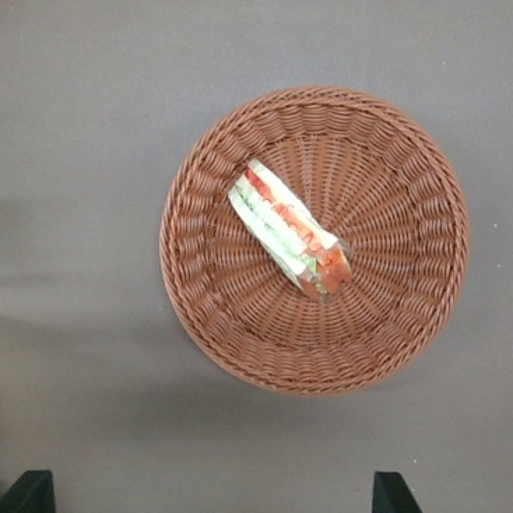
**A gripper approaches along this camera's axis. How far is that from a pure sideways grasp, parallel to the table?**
~84°

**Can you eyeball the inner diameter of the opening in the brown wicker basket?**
~0.273 m

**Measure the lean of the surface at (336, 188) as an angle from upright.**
~86°

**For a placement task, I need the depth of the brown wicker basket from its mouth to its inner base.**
~0.045 m

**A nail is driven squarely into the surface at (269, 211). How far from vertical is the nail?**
~50°

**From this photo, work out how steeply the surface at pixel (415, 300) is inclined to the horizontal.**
~54°

